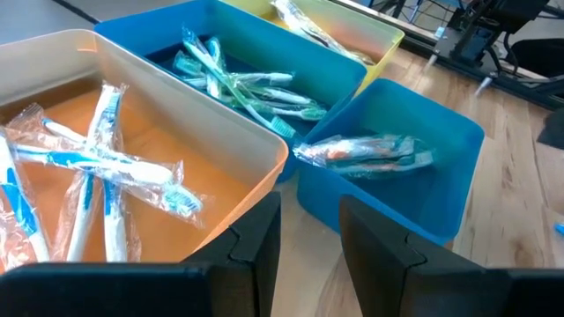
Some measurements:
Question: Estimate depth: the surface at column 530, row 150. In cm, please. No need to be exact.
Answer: 41

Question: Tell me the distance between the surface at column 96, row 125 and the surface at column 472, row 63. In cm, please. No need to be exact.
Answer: 63

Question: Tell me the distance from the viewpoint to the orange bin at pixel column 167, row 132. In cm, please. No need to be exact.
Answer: 29

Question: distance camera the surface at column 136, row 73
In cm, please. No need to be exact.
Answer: 27

